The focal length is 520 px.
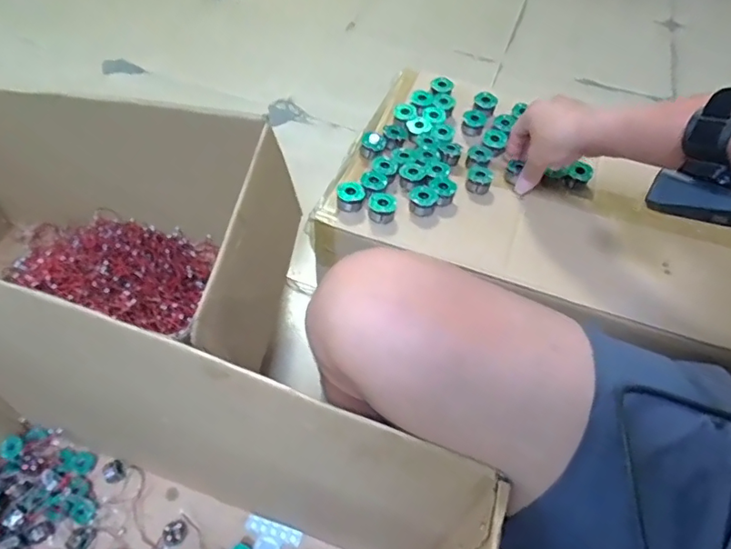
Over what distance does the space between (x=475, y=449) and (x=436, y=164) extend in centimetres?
37.2

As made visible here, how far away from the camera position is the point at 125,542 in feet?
2.392

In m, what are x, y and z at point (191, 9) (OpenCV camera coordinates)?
(-0.593, -0.902, 1.769)

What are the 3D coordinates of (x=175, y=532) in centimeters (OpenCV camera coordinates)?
(-26.4, 36.0, 72.5)

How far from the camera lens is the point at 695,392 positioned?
38.4cm

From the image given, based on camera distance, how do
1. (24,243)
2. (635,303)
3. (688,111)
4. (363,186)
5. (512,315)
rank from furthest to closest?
(24,243) > (363,186) > (635,303) > (688,111) > (512,315)

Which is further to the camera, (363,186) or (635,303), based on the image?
(363,186)

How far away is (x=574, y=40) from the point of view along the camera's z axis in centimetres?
176.6

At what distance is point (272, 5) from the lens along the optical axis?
1780 millimetres

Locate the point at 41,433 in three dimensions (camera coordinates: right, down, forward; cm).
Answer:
(-48.8, 23.9, 78.3)

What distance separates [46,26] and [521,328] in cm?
193.9

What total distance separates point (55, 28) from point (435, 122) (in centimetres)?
161.0

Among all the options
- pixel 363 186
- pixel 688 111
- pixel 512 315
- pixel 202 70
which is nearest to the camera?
pixel 512 315

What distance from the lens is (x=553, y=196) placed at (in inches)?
25.20

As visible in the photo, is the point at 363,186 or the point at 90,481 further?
the point at 90,481

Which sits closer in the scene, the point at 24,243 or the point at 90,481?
the point at 90,481

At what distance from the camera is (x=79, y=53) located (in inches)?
64.99

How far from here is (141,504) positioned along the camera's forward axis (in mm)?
759

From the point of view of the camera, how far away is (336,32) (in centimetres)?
160.0

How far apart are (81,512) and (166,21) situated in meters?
1.528

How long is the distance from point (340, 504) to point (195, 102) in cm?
112.8

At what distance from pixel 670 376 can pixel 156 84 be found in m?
1.452

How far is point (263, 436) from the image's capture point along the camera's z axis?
0.492m
